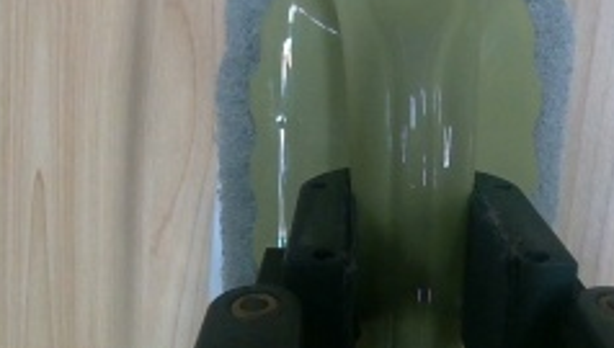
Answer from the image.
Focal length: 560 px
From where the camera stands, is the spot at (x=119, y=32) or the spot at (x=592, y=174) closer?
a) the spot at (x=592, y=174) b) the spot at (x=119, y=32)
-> a) the spot at (x=592, y=174)
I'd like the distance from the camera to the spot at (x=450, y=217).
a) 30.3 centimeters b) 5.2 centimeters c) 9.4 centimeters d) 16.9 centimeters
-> c) 9.4 centimeters
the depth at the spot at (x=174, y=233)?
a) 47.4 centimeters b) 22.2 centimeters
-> b) 22.2 centimeters
